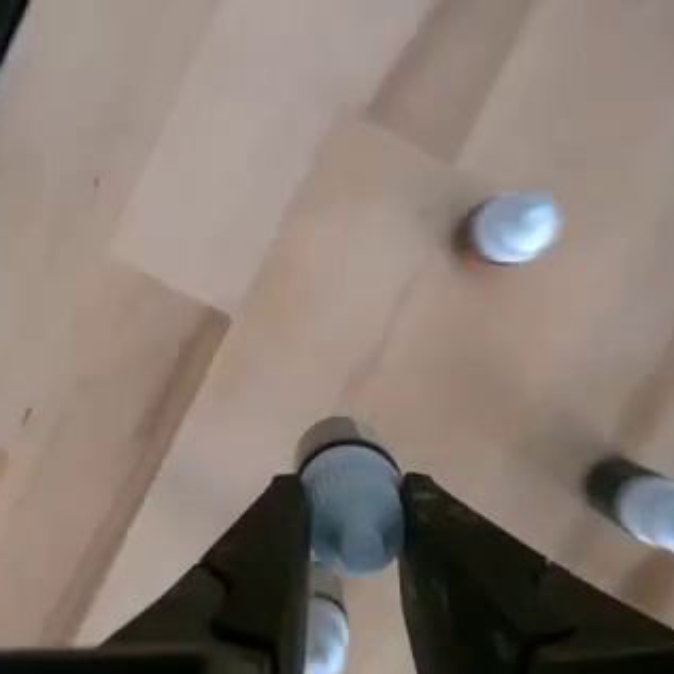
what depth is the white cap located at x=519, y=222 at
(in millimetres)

It's 167 mm away.

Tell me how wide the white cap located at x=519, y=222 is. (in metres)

About 0.022 m.

